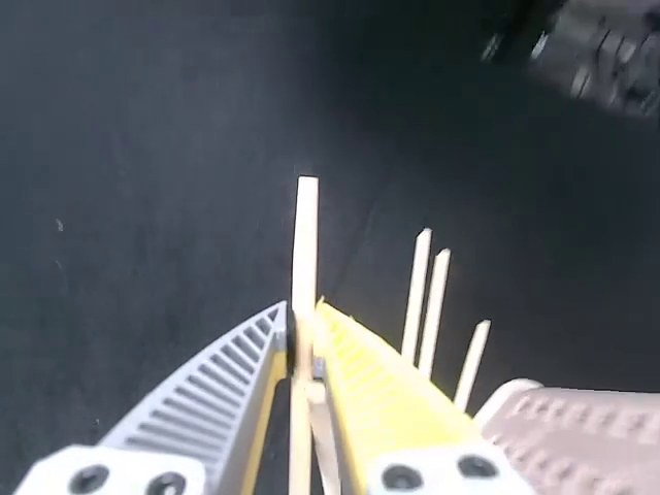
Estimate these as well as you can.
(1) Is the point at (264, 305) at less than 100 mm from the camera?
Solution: No.
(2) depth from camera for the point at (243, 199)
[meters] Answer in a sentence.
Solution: The z-distance from the camera to the point at (243, 199) is 0.292 m.
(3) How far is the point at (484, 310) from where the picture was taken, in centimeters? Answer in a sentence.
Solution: The depth of the point at (484, 310) is 28.7 cm.
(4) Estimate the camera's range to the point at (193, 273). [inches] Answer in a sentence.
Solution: Relative to the camera, the point at (193, 273) sits at a depth of 11.0 in.
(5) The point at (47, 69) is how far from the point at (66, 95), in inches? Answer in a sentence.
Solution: A string stretched from the point at (66, 95) to the point at (47, 69) would measure 0.9 in.
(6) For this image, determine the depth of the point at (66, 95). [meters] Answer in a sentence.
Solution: The camera is separated from the point at (66, 95) by 0.297 m.
